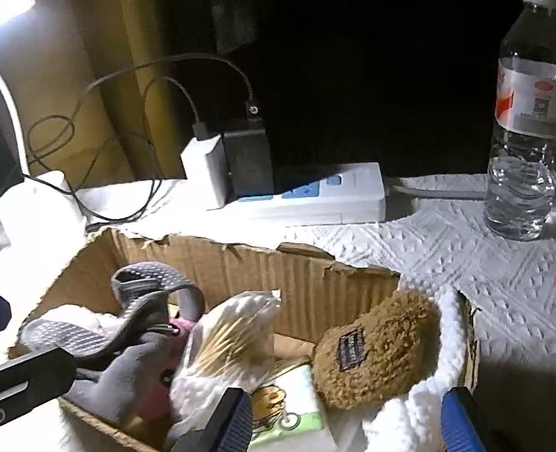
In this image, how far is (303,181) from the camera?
0.384m

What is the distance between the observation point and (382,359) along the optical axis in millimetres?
171

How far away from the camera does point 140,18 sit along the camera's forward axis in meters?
0.463

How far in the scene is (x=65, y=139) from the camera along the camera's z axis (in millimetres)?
510

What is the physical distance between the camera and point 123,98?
54.1cm

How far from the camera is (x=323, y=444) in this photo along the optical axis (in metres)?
0.163

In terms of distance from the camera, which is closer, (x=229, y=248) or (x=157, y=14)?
(x=229, y=248)

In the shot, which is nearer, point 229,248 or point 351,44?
point 229,248

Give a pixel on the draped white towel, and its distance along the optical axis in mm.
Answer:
(405,443), 133 mm

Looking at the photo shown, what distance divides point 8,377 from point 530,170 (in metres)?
0.351

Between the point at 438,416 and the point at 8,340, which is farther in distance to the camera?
the point at 8,340

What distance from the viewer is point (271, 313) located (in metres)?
0.213

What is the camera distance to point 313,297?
236mm

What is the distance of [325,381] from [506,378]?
0.400 ft

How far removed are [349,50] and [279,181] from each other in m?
0.239

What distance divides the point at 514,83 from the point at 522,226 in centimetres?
13.0

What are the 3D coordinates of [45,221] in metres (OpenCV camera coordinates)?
(-0.251, -0.014, 0.382)

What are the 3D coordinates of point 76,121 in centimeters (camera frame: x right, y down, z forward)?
(-28.9, -15.5, 51.0)
